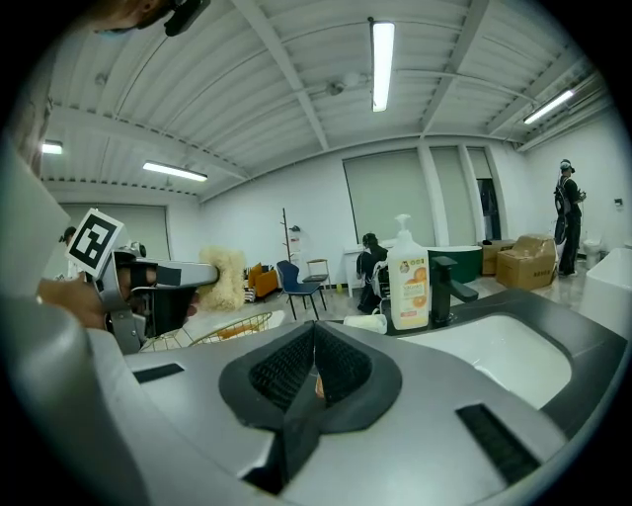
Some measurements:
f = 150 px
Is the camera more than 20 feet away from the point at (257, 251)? No
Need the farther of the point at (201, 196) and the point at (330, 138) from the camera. The point at (201, 196)
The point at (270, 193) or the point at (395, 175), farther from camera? The point at (270, 193)
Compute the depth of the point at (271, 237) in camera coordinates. About 10.6 feet
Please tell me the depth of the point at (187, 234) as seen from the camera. About 11.0 feet
